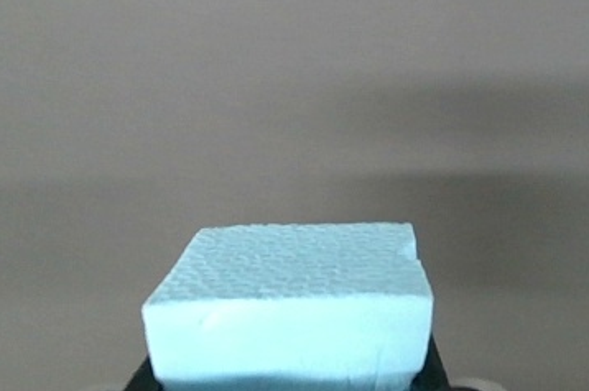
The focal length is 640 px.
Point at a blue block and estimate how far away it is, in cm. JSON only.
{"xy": [290, 332], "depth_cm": 12.8}
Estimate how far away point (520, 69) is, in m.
0.343
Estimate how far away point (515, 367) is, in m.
0.387
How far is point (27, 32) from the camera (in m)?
0.343
